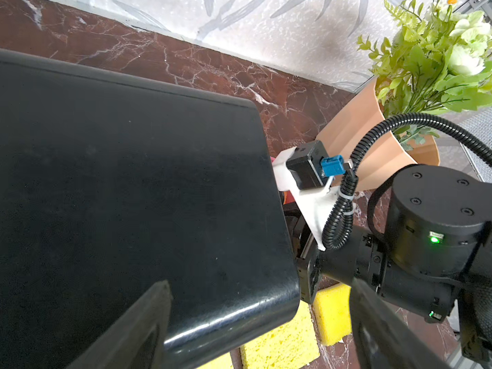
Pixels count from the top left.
the yellow sponge at pixel x=332, y=299 from fingertips, gripper axes - Right 0.125 m, down 0.281 m, forward 0.187 m
